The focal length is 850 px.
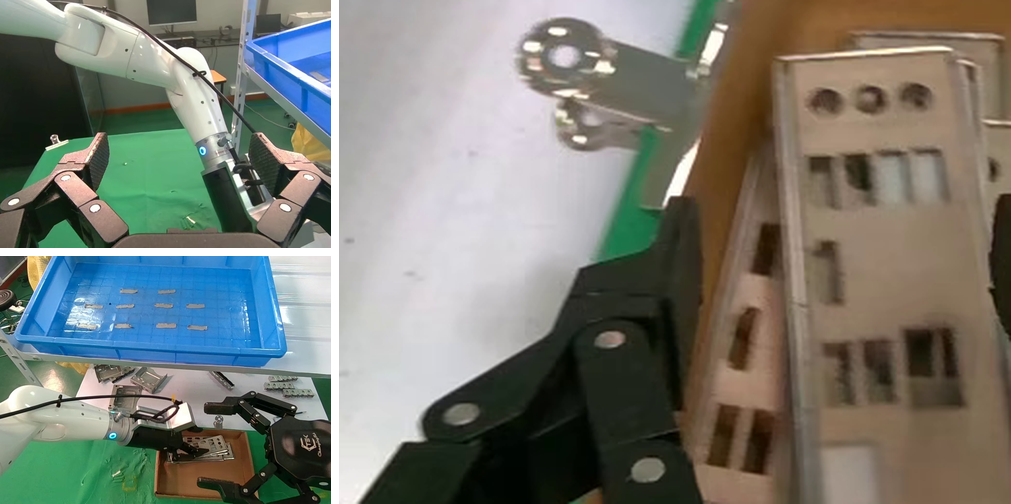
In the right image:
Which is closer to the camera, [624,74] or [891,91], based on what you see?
[891,91]

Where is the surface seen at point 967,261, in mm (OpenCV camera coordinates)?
(63, 2, 176)

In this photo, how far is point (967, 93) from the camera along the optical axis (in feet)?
0.620

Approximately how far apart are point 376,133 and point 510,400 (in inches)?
11.89

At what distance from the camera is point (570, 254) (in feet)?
1.138

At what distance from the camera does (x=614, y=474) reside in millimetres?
97

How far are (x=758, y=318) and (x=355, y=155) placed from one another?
0.248 meters

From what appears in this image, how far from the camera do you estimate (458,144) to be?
377 millimetres

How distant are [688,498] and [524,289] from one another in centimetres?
26.0

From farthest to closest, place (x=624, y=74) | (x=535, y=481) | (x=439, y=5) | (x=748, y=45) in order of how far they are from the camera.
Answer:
(x=439, y=5) → (x=624, y=74) → (x=748, y=45) → (x=535, y=481)

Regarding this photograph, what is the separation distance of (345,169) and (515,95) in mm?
77

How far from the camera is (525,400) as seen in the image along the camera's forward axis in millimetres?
112

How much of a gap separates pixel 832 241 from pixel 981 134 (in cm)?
4.4

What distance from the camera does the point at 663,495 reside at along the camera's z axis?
93 millimetres

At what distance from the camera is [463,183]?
0.369 meters

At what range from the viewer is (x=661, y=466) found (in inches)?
3.80

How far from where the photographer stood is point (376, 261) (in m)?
0.359

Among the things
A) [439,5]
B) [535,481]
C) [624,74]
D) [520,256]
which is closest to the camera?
[535,481]

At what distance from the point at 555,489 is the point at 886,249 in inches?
3.65

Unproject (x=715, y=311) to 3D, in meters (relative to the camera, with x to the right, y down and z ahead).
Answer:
(0.010, 0.014, 0.200)

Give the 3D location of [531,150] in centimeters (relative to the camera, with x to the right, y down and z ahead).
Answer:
(-6.0, -4.4, 37.1)

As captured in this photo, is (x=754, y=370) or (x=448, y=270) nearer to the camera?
(x=754, y=370)
